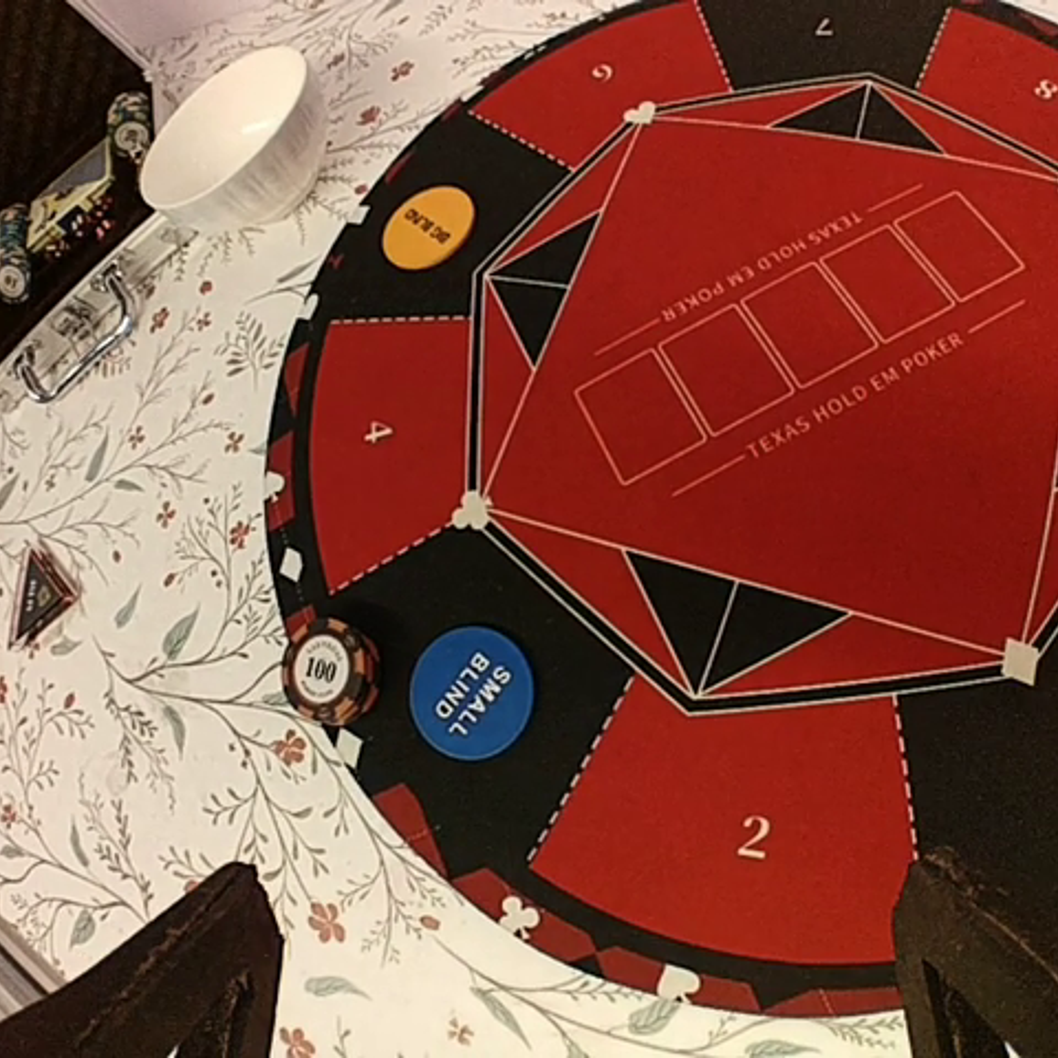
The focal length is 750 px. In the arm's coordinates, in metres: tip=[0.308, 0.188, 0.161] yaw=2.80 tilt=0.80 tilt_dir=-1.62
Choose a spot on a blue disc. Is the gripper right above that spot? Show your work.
Blue disc: at (472, 682)
Spot straight below the gripper: (719, 822)
Error right in the picture ≈ -0.085 m
Error up in the picture ≈ 0.051 m
Picture right, in the arm's axes = (cos(yaw), sin(yaw)) = (cos(2.80), sin(2.80)) = (-0.942, 0.335)
Picture up, in the arm's axes = (-sin(yaw), cos(yaw)) = (-0.335, -0.942)
Move = error right × picture right + error up × picture up = -0.085 × (-0.942, 0.335) + 0.051 × (-0.335, -0.942) = (0.063, -0.077) m
Target = tip + move = (0.308, 0.188) + (0.063, -0.077) = (0.371, 0.111) m
Distance to move = √(0.063² + (-0.077)²) = 0.099 m
Lined up (within 0.02 m)? 0.099 ≥ 0.02, so no
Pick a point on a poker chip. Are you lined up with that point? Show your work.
Poker chip: at (331, 662)
Spot straight below the gripper: (719, 822)
Error right in the picture ≈ -0.139 m
Error up in the picture ≈ 0.059 m
Picture right, in the arm's axes = (cos(yaw), sin(yaw)) = (cos(2.80), sin(2.80)) = (-0.942, 0.335)
Picture up, in the arm's axes = (-sin(yaw), cos(yaw)) = (-0.335, -0.942)
Move = error right × picture right + error up × picture up = -0.139 × (-0.942, 0.335) + 0.059 × (-0.335, -0.942) = (0.111, -0.102) m
Target = tip + move = (0.308, 0.188) + (0.111, -0.102) = (0.419, 0.086) m
Distance to move = √(0.111² + (-0.102)²) = 0.151 m
Lined up (within 0.02 m)? 0.151 ≥ 0.02, so no
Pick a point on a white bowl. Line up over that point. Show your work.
White bowl: at (232, 115)
Spot straight below the gripper: (719, 822)
Error right in the picture ≈ -0.236 m
Error up in the picture ≈ 0.369 m
Picture right, in the arm's axes = (cos(yaw), sin(yaw)) = (cos(2.80), sin(2.80)) = (-0.942, 0.335)
Picture up, in the arm's axes = (-sin(yaw), cos(yaw)) = (-0.335, -0.942)
Move = error right × picture right + error up × picture up = -0.236 × (-0.942, 0.335) + 0.369 × (-0.335, -0.942) = (0.099, -0.427) m
Target = tip + move = (0.308, 0.188) + (0.099, -0.427) = (0.407, -0.239) m
Distance to move = √(0.099² + (-0.427)²) = 0.438 m
Lined up to begin with (within 0.02 m)? 0.438 ≥ 0.02, so no
